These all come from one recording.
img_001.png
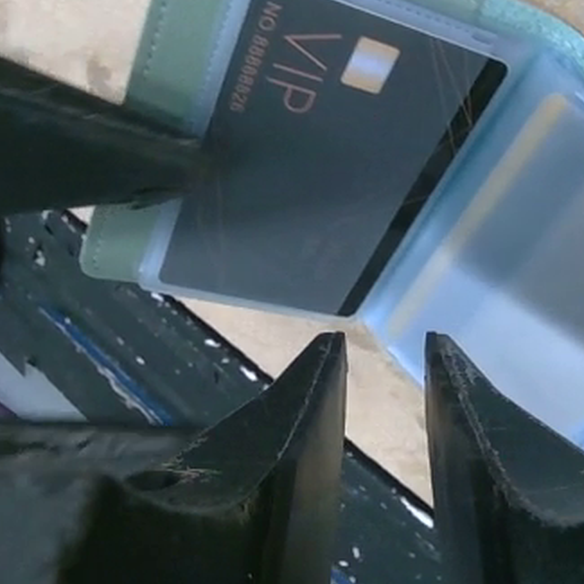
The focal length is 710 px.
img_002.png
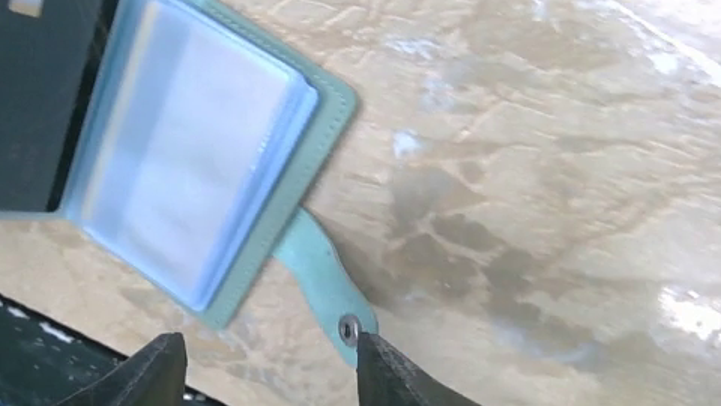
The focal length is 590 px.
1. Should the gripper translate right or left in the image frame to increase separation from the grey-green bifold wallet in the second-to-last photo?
left
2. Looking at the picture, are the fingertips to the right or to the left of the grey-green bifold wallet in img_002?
right
